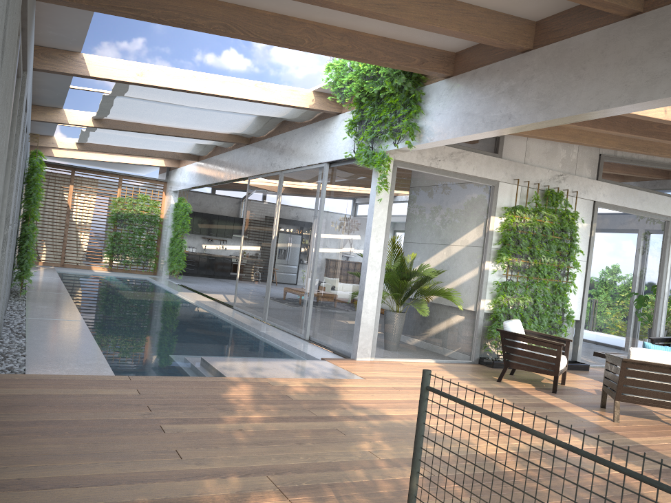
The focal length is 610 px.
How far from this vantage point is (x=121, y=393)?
4918 millimetres

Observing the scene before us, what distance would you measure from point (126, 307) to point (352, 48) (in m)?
7.10

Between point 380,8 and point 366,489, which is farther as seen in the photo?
point 380,8

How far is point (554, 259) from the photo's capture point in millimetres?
9100

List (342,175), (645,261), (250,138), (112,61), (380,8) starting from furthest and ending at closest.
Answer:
(250,138) → (645,261) → (342,175) → (112,61) → (380,8)

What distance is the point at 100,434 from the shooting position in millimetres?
3899

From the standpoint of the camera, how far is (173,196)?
62.8 ft

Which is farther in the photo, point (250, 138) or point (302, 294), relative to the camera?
point (250, 138)

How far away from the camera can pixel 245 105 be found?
9349mm

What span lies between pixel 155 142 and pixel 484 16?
429 inches

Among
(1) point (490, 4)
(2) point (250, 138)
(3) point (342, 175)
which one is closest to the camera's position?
(1) point (490, 4)

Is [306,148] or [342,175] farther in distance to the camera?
[306,148]

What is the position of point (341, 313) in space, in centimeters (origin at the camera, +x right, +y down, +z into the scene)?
(8, 87, 857)

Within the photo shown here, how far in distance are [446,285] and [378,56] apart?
3.54 metres

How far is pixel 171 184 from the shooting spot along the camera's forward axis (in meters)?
19.4

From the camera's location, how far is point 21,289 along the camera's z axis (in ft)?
32.4

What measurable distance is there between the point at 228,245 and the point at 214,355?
15445 millimetres

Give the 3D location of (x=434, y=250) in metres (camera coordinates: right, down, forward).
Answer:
(1.36, -0.02, 8.41)

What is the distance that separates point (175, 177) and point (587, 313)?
13244mm

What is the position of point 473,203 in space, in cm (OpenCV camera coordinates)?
(195, -68, 867)

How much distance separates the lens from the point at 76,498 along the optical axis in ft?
9.66

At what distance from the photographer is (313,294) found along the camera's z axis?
9315 mm

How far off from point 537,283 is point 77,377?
6.42 metres
